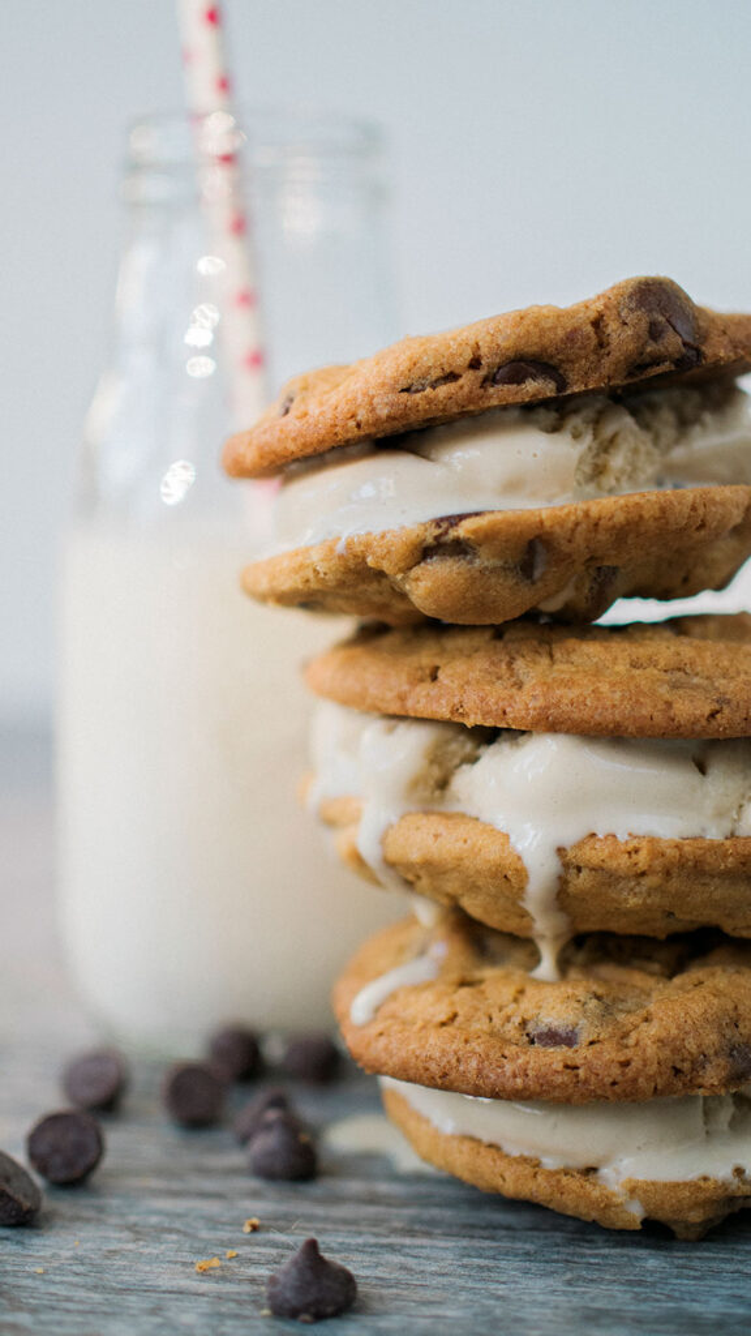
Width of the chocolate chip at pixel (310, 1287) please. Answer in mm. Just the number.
11
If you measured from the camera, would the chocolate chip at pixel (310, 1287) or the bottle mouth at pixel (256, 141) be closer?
chocolate chip
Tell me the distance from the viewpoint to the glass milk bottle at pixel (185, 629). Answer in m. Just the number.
0.336
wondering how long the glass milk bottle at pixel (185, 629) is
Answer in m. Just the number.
0.145
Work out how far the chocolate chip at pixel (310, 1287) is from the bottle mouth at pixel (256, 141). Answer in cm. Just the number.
17.6
